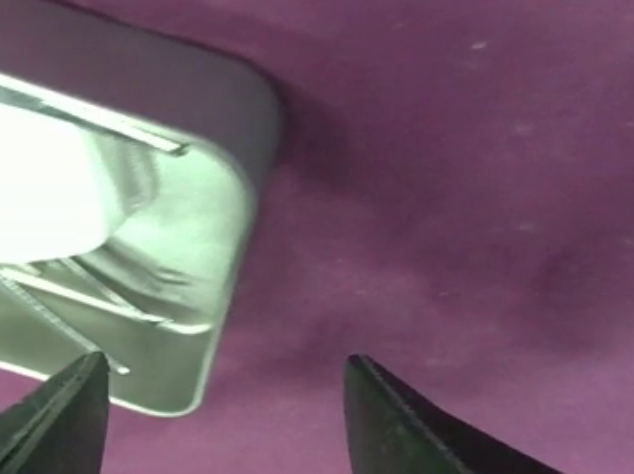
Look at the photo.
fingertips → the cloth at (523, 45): 3.3 inches
